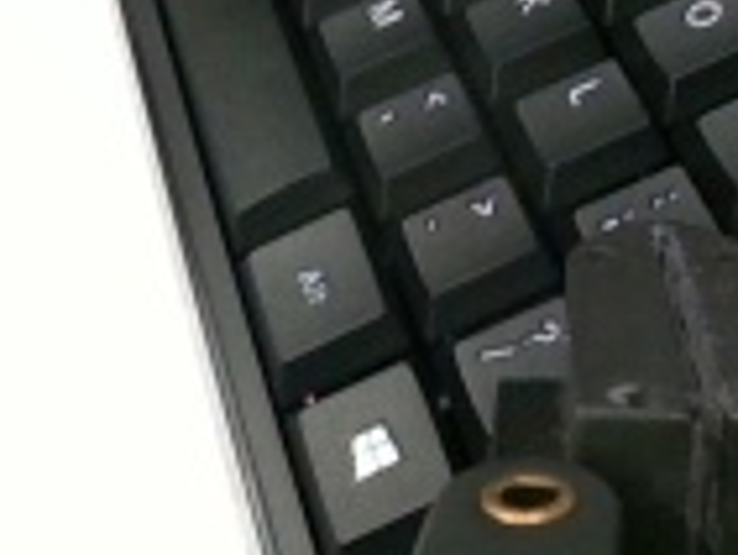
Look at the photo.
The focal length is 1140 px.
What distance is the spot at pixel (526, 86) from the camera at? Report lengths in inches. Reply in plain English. The picture puts the spot at pixel (526, 86) at a depth of 5.9 inches.
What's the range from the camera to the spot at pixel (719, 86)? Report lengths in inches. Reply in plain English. The distance between the lens and the spot at pixel (719, 86) is 5.5 inches.
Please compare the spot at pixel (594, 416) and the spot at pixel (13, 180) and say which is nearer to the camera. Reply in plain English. Checking the spot at pixel (594, 416) against the spot at pixel (13, 180), the one with less depth is the spot at pixel (594, 416).
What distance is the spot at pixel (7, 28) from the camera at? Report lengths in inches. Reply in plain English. Looking through the camera, the spot at pixel (7, 28) is about 8.2 inches away.
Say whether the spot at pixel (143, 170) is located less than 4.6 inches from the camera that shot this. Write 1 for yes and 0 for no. 0
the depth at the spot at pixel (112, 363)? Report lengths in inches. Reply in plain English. As far as I can tell, the spot at pixel (112, 363) is 6.5 inches from the camera.
